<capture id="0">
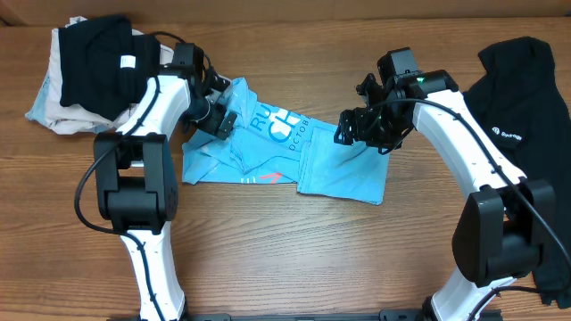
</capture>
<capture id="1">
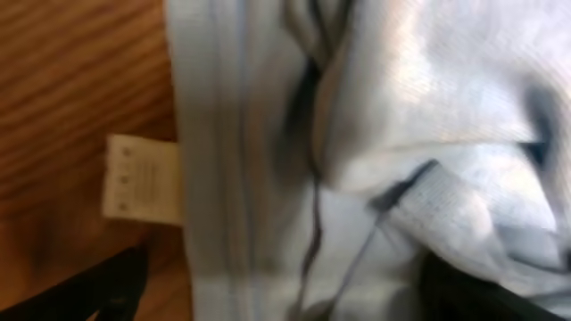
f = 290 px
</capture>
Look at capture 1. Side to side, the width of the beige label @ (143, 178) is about 0.9 inches.
